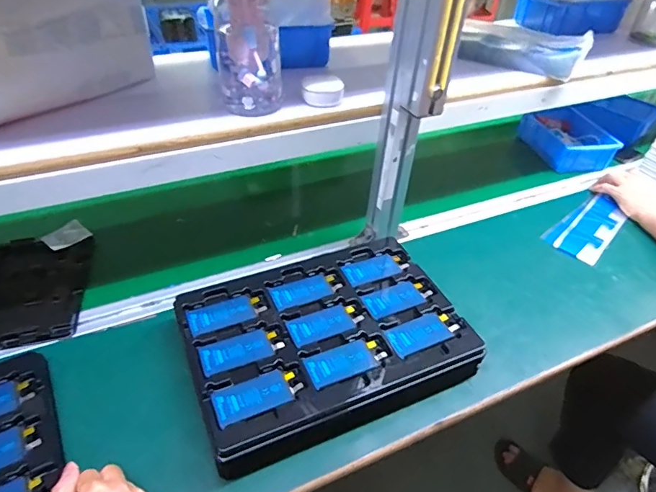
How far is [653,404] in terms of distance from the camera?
2.862 feet

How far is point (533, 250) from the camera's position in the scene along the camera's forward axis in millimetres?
757

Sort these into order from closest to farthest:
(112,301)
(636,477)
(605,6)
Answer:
(112,301)
(605,6)
(636,477)

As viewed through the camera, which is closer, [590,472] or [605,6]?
[605,6]

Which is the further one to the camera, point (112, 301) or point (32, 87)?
point (112, 301)

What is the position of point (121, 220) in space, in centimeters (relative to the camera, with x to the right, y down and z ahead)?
(-37.8, -4.7, 82.4)

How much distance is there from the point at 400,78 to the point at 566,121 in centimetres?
64.3

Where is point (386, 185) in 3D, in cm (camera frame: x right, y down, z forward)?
(8.6, -8.9, 66.8)

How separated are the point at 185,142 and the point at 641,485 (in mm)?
1266

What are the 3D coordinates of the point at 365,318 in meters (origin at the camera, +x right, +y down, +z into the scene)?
(0.049, 0.093, 0.573)

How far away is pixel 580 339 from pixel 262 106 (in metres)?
0.527

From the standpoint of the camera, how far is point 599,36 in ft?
3.027

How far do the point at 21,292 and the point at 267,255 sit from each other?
13.81 inches

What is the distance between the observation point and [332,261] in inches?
25.35

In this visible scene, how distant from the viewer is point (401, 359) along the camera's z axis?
52.7 centimetres

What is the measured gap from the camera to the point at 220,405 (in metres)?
0.471

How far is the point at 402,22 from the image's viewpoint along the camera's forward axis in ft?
1.779

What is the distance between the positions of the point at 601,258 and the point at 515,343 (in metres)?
0.265

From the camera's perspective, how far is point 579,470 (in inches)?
39.77

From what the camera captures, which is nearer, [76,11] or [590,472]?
[76,11]

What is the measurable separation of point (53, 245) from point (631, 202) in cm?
98.4

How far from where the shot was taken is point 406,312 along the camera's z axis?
583mm

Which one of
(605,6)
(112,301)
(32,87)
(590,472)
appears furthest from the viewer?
(590,472)
